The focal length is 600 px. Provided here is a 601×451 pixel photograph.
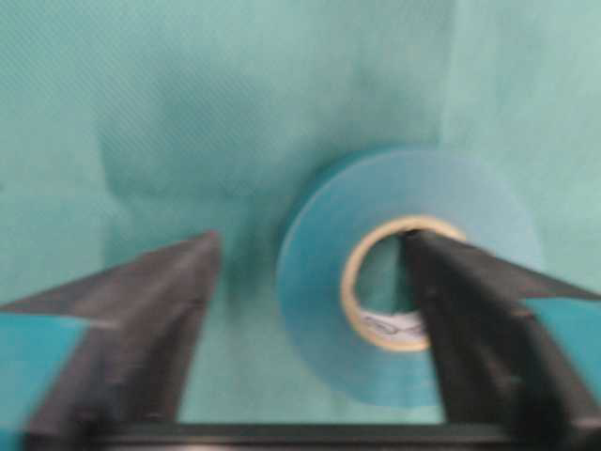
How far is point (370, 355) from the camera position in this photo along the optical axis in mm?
160

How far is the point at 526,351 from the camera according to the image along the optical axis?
0.300 feet

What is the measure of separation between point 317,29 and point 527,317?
0.314 feet

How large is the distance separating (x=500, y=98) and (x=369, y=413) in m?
0.101

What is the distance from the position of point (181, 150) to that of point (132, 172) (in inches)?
0.57

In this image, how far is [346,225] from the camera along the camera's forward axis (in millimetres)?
152

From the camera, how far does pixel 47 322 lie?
0.094 metres

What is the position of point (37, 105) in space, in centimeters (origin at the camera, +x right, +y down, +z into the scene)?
(-6.6, -3.0, 15.6)

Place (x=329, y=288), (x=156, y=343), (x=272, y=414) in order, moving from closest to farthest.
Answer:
(x=156, y=343), (x=329, y=288), (x=272, y=414)

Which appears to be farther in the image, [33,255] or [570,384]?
[33,255]

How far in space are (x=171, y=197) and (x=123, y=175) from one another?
0.046 feet

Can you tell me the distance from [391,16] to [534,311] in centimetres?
9.3

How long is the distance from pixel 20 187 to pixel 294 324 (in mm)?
82

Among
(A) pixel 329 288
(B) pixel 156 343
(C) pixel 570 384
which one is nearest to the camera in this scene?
(C) pixel 570 384

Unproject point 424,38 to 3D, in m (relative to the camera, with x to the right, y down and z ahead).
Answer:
(0.036, -0.049, 0.160)

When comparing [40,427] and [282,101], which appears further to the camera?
[282,101]

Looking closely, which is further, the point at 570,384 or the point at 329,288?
the point at 329,288

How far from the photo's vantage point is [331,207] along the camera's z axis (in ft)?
0.494

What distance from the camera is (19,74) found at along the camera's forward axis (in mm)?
154

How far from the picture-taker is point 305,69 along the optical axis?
0.160 metres

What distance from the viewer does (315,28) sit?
0.158m

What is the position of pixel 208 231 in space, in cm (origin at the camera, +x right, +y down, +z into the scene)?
(-2.2, 0.3, 16.1)

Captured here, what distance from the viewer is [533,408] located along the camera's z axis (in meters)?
0.090
